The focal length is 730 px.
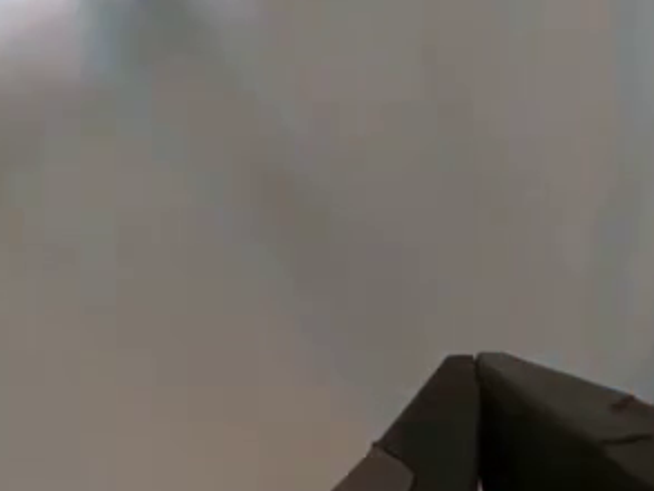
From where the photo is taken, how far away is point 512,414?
0.265 feet

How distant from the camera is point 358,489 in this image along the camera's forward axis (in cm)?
6.7

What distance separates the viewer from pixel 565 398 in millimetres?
80

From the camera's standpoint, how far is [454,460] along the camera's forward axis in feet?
0.231

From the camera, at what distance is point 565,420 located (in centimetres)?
7.0

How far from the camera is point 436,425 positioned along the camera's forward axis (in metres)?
0.079

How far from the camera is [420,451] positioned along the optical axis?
7.3 centimetres
